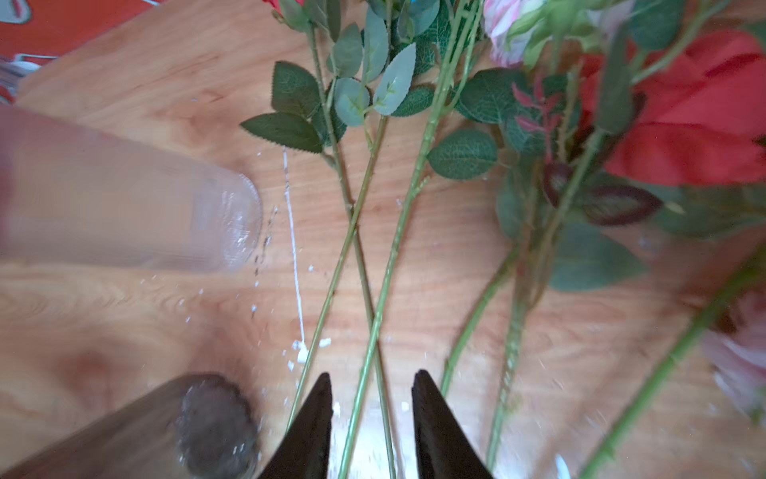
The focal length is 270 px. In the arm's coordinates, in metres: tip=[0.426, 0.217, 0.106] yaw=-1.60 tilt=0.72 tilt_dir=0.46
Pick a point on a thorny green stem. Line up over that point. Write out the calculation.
Thorny green stem: pixel (631, 413)
Going straight down, the gripper lands at: (423, 334)
Gap right in the image ≈ 0.104 m
Gap up in the image ≈ -0.029 m
Image right, in the arm's axes = (cos(yaw), sin(yaw)) = (cos(-1.60), sin(-1.60)) = (-0.029, -1.000)
Image up, in the arm's axes = (-sin(yaw), cos(yaw)) = (1.000, -0.029)
Move = gap right · image right + gap up · image up = 0.104 · (-0.029, -1.000) + (-0.029) · (1.000, -0.029) = (-0.032, -0.103) m
New position = tip + move = (0.426, 0.217) + (-0.032, -0.103) = (0.394, 0.114) m
Distance to move = √((-0.032)² + (-0.103)²) = 0.108 m
Lined up already (within 0.02 m)? 0.108 ≥ 0.02, so no
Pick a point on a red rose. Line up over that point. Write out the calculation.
Red rose: pixel (690, 140)
Going straight down, the gripper lands at: (423, 334)
Gap right in the image ≈ 0.116 m
Gap up in the image ≈ 0.083 m
Image right, in the arm's axes = (cos(yaw), sin(yaw)) = (cos(-1.60), sin(-1.60)) = (-0.029, -1.000)
Image up, in the arm's axes = (-sin(yaw), cos(yaw)) = (1.000, -0.029)
Move = gap right · image right + gap up · image up = 0.116 · (-0.029, -1.000) + 0.083 · (1.000, -0.029) = (0.080, -0.118) m
New position = tip + move = (0.426, 0.217) + (0.080, -0.118) = (0.506, 0.099) m
Distance to move = √(0.080² + (-0.118)²) = 0.143 m
Lined up already (within 0.02 m)? 0.143 ≥ 0.02, so no
